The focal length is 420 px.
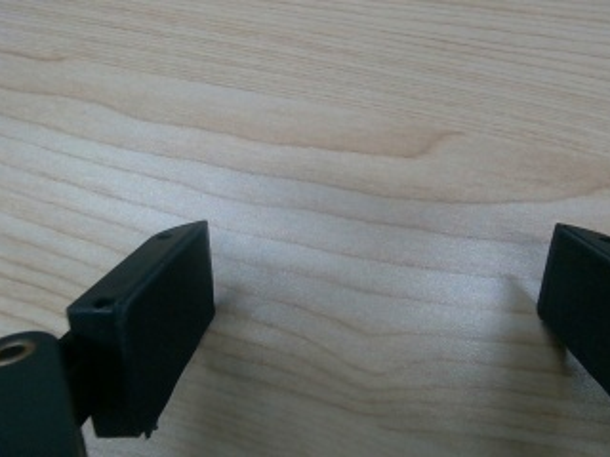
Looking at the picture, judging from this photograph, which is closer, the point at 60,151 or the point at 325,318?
the point at 325,318

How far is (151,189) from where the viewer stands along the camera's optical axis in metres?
0.121

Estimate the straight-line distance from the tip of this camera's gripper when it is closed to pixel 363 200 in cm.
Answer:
1.4

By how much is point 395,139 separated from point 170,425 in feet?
0.311

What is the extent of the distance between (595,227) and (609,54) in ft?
0.236

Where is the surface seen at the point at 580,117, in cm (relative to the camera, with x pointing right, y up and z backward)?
(8.6, 3.5, -12.3)

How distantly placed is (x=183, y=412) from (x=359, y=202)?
6.7cm

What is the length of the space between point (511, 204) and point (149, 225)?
3.91 inches

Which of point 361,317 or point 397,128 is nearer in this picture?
point 361,317

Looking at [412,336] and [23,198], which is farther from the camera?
[23,198]

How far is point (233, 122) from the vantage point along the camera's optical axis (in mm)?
130

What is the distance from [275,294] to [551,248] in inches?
2.50

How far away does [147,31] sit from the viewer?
0.503ft

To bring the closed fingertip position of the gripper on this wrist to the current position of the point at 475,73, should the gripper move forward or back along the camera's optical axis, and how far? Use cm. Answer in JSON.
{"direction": "forward", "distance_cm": 2.3}

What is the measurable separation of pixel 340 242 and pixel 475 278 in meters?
0.036

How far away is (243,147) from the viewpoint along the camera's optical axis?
0.412 feet

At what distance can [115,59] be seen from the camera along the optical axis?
0.483ft

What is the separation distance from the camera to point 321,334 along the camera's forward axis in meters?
0.098

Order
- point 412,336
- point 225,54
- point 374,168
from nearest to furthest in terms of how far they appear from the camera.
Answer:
point 412,336 < point 374,168 < point 225,54

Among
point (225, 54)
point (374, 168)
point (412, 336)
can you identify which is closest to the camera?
point (412, 336)

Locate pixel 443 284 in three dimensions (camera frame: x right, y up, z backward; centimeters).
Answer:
(3.5, -1.4, -10.1)

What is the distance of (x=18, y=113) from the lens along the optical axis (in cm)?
13.8

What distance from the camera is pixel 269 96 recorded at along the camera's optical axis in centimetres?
13.5

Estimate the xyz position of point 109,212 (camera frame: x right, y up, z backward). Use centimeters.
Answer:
(-5.4, 0.4, -11.8)

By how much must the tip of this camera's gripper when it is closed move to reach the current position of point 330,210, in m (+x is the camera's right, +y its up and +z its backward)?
(-0.010, 0.011, -0.002)

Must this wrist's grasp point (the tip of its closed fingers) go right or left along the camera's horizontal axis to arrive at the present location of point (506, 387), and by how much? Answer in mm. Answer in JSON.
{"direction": "right", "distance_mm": 28}

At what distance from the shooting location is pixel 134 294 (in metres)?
0.063
